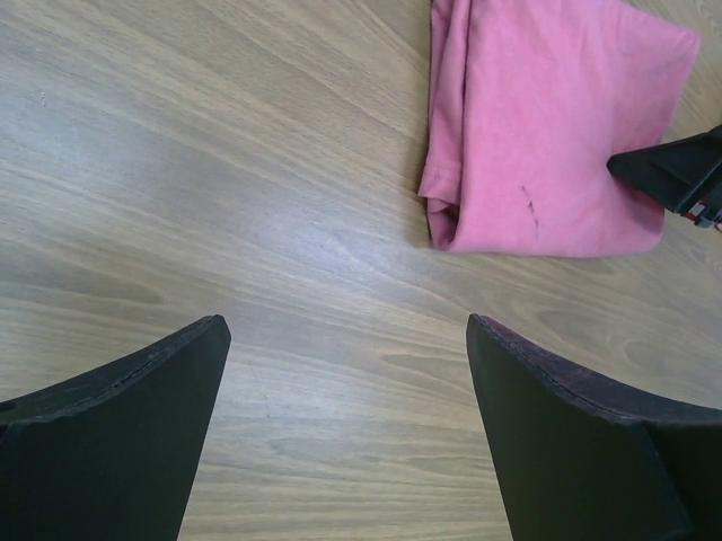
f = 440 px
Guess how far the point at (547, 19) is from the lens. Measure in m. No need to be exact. 0.30 m.
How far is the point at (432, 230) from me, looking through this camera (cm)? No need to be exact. 31 cm.
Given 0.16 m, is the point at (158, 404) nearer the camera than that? Yes.
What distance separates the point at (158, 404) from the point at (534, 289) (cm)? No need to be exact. 34 cm.
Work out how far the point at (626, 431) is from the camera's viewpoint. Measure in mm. 62 mm.
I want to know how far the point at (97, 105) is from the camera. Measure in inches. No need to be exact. 8 in.
